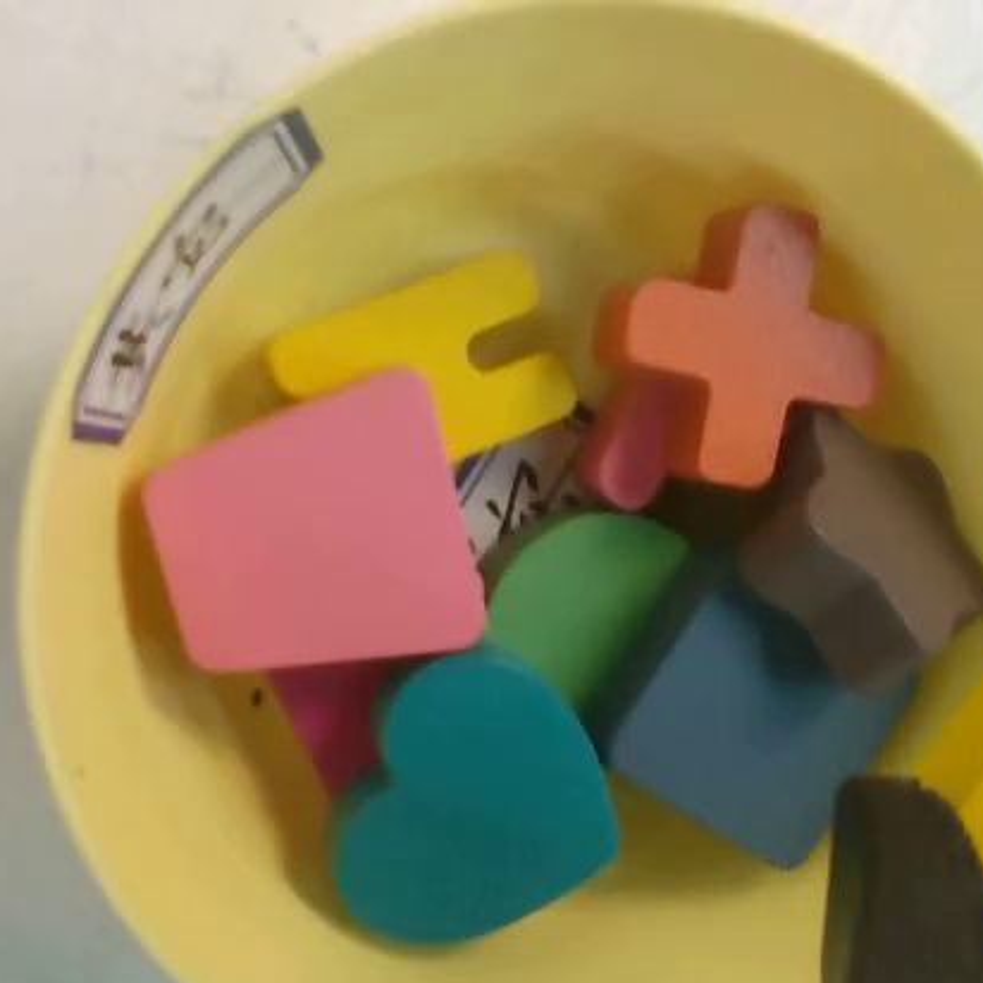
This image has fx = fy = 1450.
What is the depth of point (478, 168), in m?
0.170
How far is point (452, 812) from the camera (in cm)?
16.8
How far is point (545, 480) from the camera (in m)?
0.190
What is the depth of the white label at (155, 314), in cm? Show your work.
True size ≈ 3.8 cm
Edge pixels: (72, 433), (299, 112)
Size in pixels = √((299 − 72)² + (433 − 112)²) = 393 px
Depth = focal length × true size ÷ size in pixels = 1450 × 3.8 ÷ 393 = 14.0 cm
